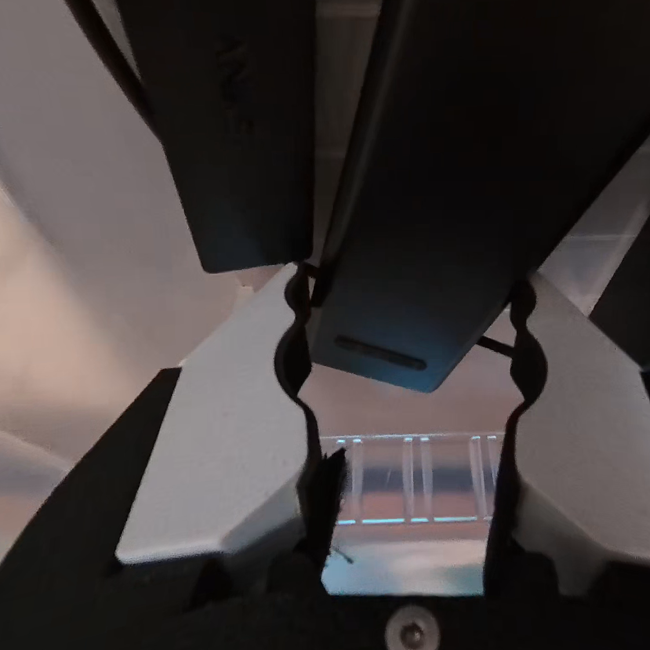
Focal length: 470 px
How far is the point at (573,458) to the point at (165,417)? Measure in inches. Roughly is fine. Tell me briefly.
Close to 3 inches.
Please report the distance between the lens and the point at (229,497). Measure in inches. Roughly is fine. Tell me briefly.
Maybe 3 inches.
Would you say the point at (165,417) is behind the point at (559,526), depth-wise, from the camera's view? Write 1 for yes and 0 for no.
1
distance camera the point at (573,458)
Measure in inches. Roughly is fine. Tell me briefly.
The depth is 3 inches.
